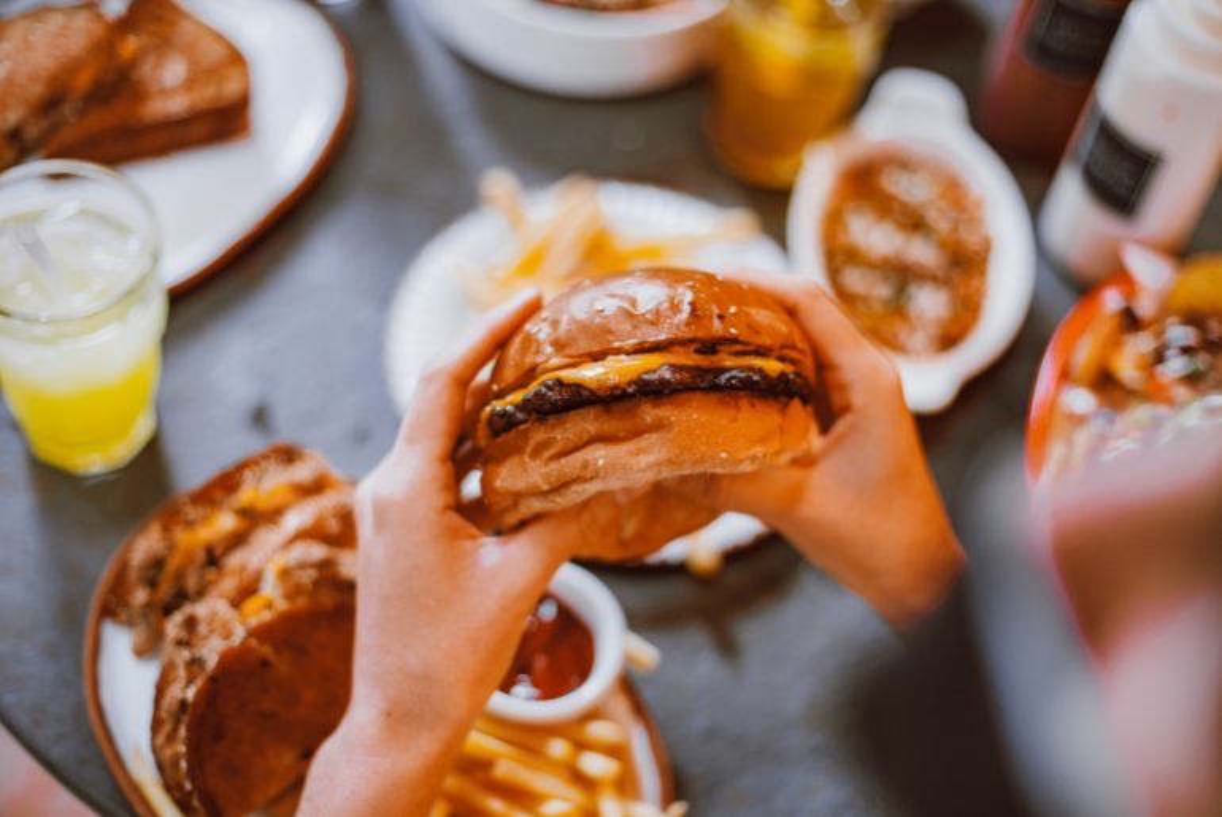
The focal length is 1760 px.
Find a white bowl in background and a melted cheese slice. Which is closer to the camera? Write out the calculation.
White bowl in background: pixel (981, 170), depth ~ 93.0 cm
Melted cheese slice: pixel (641, 365), depth ~ 62.0 cm
Comparison: 62.0 < 93.0
Closer: melted cheese slice
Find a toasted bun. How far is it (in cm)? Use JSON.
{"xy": [645, 410], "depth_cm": 62.3}
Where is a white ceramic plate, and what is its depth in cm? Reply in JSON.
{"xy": [491, 238], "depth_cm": 92.4}
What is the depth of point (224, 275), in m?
0.911
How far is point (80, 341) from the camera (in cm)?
76.6
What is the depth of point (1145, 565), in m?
0.594
